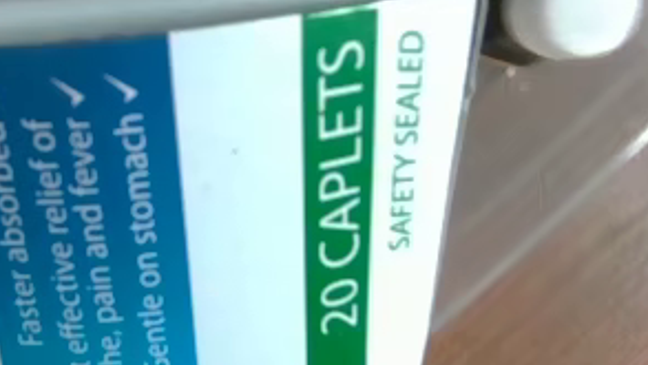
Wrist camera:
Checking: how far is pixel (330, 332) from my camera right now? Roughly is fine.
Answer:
6 cm
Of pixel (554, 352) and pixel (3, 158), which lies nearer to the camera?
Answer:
Pixel (3, 158)
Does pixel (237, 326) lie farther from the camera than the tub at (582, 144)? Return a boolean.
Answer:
False
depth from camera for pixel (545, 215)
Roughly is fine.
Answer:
36 cm
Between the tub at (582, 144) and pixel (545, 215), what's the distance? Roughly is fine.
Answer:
4 cm
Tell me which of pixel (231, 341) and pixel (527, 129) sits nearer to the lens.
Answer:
Pixel (231, 341)
